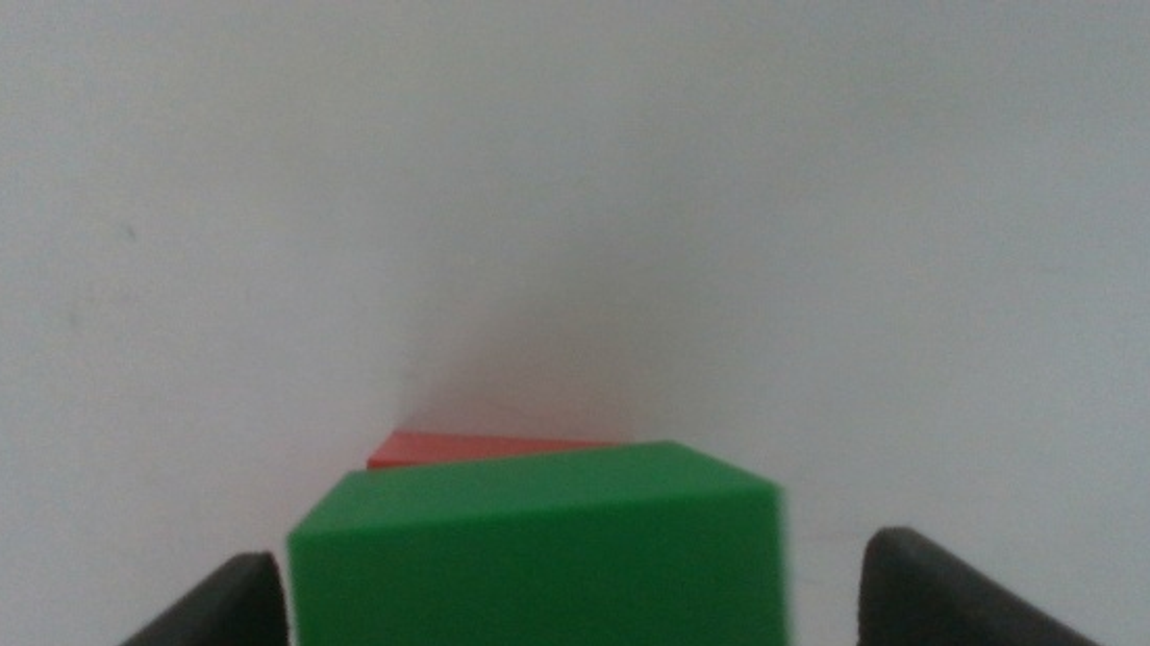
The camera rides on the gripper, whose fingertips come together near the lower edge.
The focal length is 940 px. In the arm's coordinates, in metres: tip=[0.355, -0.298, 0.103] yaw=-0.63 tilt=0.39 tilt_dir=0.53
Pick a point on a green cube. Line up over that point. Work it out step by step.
Green cube: pixel (542, 607)
Spot straight below the gripper: (582, 621)
Gap right in the image ≈ -0.007 m
Gap up in the image ≈ 0.005 m
Image right, in the arm's axes = (cos(yaw), sin(yaw)) = (cos(-0.63), sin(-0.63)) = (0.808, -0.589)
Image up, in the arm's axes = (-sin(yaw), cos(yaw)) = (0.589, 0.808)
Move = gap right × image right + gap up × image up = -0.007 × (0.808, -0.589) + 0.005 × (0.589, 0.808) = (-0.003, 0.008) m
Target = tip + move = (0.355, -0.298) + (-0.003, 0.008) = (0.352, -0.290) m
Distance to move = √((-0.003)² + 0.008²) = 0.009 m
Already lined up (within 0.02 m)? 0.009 < 0.02, so yes
